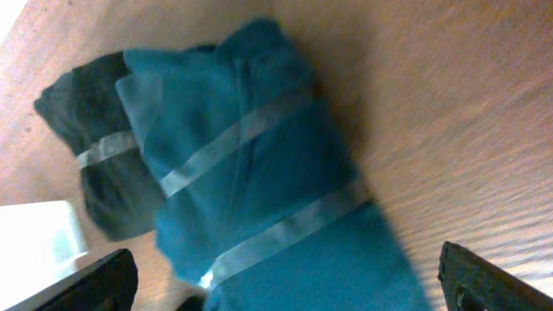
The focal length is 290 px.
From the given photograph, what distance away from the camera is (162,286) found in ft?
0.885

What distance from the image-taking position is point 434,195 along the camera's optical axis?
0.162 metres

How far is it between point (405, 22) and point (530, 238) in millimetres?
128

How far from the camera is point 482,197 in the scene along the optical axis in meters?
0.152

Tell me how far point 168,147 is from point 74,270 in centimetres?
26.4

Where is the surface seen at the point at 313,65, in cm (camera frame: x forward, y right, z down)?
(18.7, 2.3, -5.7)

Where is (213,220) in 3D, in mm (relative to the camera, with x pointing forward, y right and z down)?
(171, -37, 38)

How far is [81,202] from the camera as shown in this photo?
31.8 centimetres

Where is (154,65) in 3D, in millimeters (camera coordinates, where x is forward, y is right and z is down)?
(190, -79, -58)

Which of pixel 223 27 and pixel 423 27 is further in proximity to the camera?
pixel 223 27

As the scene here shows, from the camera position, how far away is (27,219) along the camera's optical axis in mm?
358

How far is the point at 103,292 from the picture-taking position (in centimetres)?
7.3

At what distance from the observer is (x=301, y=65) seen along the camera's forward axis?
179mm

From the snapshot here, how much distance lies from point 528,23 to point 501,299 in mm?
139

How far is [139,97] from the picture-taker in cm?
19.2

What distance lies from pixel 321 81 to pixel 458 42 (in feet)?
0.248

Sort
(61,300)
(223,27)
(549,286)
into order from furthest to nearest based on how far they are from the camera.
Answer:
(223,27) > (549,286) > (61,300)

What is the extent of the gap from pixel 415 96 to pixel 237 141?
10.2cm

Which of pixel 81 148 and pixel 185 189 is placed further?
pixel 81 148

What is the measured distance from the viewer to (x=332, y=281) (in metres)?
0.159

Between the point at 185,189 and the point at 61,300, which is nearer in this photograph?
the point at 61,300

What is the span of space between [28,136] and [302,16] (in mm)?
376

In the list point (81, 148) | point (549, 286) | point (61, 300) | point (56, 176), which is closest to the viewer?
point (61, 300)
